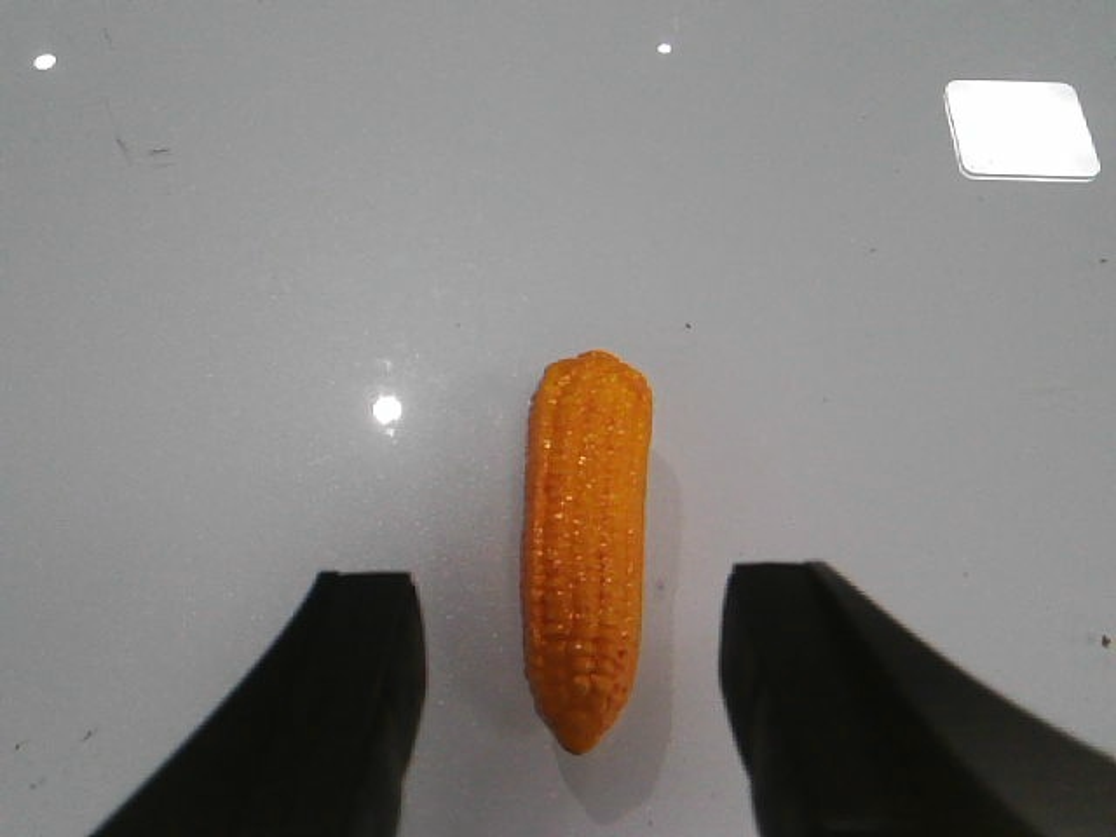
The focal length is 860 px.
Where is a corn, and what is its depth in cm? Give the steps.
Position in the image: (590, 408)
Edge pixels: (573, 752), (593, 351)
Size in pixels = sqrt((593 - 573)^2 + (752 - 351)^2) = 401 px
Actual size: about 13.4 cm
Depth = focal length * actual size / size in pixels = 860 * 13.4 / 401 = 28.7 cm
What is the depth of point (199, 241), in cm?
39.9
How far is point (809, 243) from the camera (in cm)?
38.8
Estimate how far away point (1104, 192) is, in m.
0.40
